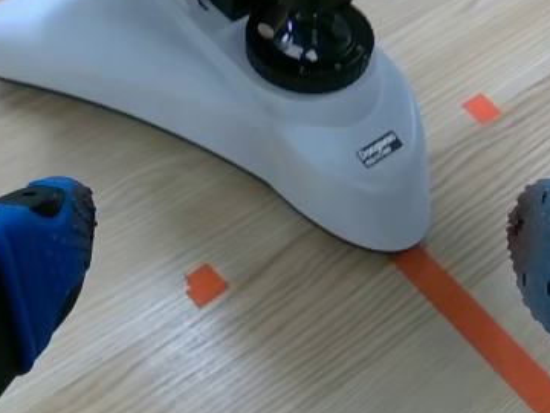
**Question:** From this vantage point, how far off is the surface at column 501, row 146? In centimeters, please.
**Answer:** 37.9 cm

**Question:** Depth to the surface at column 46, row 288, please. In centimeters, please.
**Answer:** 10.2 cm

**Question:** Tell me how far into the scene the surface at column 83, row 152 sits, measured from the camera. In centimeters, please.
**Answer:** 36.0 cm

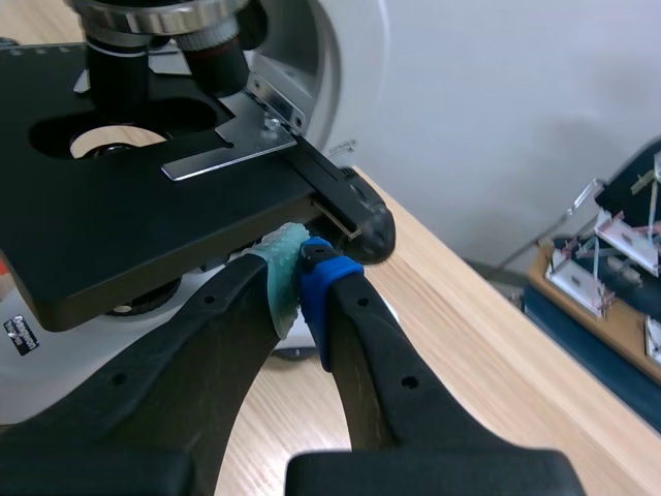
**Question:** From this vantage point, how far off is the surface at column 152, row 251? In centimeters, please.
**Answer:** 13.6 cm

**Question:** Depth to the surface at column 379, row 268, please. In centimeters, please.
**Answer:** 43.8 cm

**Question:** Tell me how far into the scene the surface at column 513, row 153 sits, measured from the camera. In centimeters, please.
**Answer:** 120.3 cm

